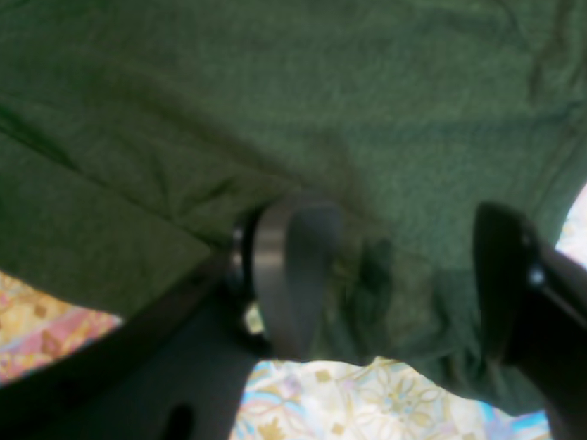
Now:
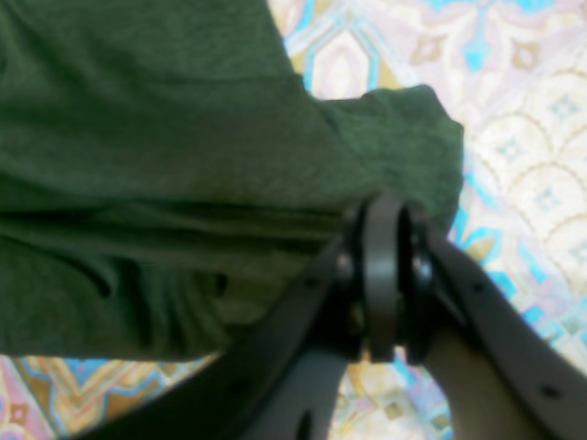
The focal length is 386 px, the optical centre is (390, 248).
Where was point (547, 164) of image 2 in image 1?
out of view
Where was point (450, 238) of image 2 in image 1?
hidden
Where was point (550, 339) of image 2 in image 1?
out of view
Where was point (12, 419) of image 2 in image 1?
hidden
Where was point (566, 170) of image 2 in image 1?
out of view
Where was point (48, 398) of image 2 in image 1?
hidden
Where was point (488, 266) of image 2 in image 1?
hidden
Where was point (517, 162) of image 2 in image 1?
out of view
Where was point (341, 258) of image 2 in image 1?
on the gripper
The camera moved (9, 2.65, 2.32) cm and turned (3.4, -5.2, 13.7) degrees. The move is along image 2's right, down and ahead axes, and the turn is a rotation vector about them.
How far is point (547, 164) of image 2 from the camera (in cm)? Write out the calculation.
In image 1: out of view, so can't triangulate
Depth: about 17.3 cm
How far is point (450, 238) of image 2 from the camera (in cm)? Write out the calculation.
In image 1: hidden, so can't triangulate
Depth: about 17.8 cm
